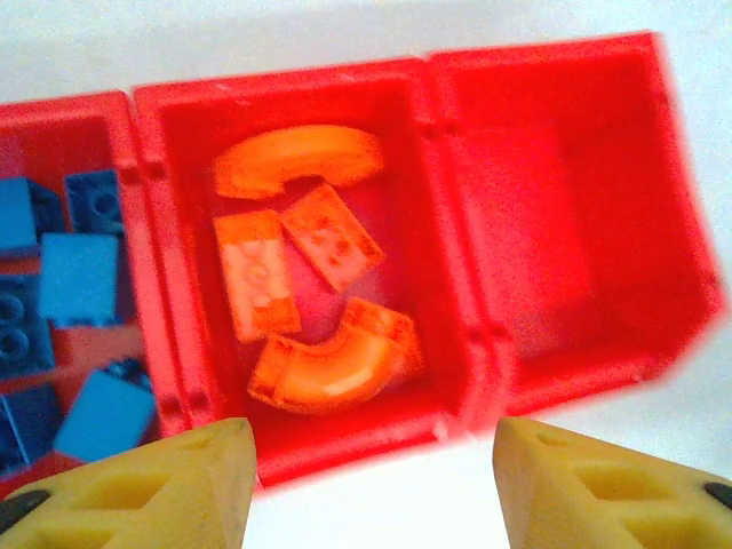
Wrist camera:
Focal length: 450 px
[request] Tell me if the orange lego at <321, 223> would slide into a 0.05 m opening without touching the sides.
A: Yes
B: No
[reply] A
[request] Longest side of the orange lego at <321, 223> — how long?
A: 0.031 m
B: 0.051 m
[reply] B
